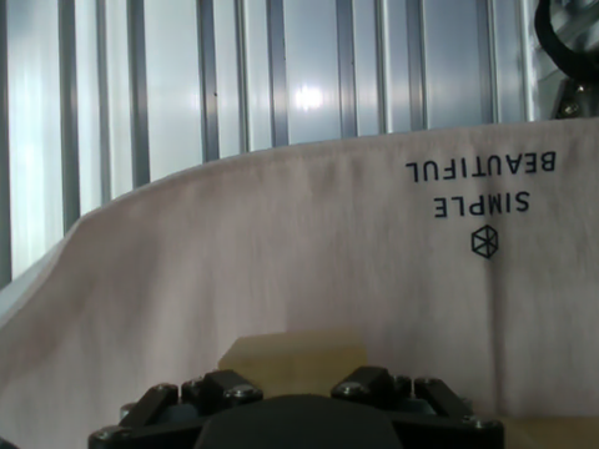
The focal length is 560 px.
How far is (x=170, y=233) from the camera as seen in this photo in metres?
0.314

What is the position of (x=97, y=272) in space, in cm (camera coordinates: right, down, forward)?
(-11.2, 2.7, 31.5)

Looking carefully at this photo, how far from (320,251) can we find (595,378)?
0.550 ft

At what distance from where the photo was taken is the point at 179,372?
0.316m

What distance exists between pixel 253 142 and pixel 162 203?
6.1cm

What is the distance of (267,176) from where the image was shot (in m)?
0.311

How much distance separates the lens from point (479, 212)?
0.309 m

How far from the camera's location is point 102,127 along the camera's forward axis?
1.061 ft

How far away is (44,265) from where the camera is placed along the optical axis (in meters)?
0.282

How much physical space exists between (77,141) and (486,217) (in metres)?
0.233

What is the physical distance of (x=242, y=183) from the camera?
31.1cm

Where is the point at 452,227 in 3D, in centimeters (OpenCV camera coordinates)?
(8.5, 0.2, 31.1)

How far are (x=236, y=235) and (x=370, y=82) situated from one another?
0.115m

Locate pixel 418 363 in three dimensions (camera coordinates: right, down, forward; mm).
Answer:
(66, 77, 313)

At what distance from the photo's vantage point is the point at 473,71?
319 mm

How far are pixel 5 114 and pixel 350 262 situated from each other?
21.3 centimetres

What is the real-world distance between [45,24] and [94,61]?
35 mm

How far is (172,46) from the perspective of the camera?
0.323m
